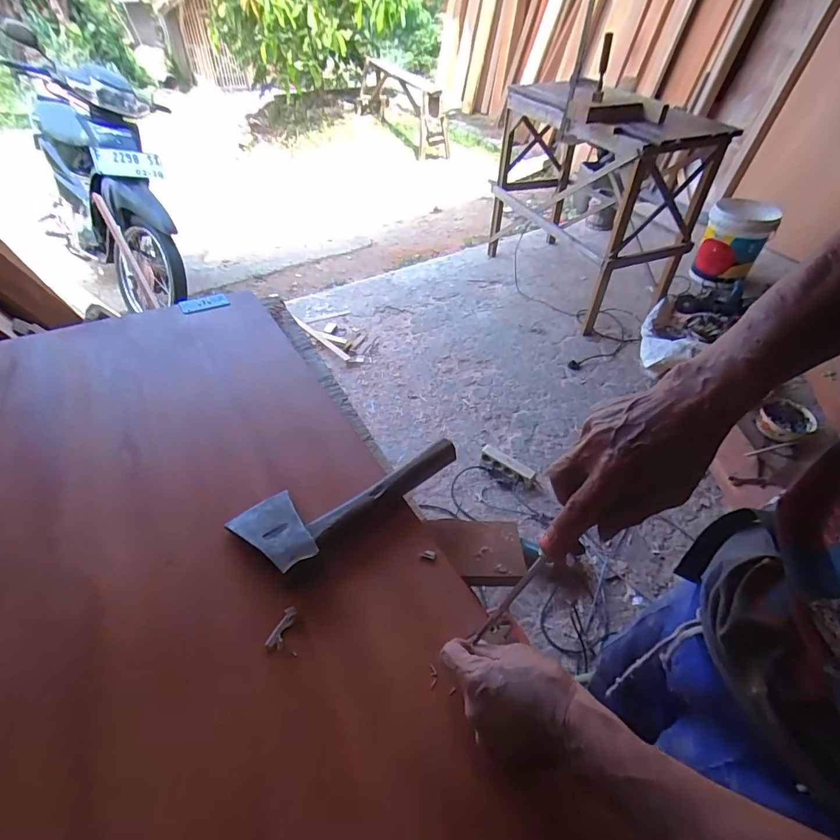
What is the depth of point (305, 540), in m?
0.564
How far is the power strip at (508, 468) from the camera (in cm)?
157.0
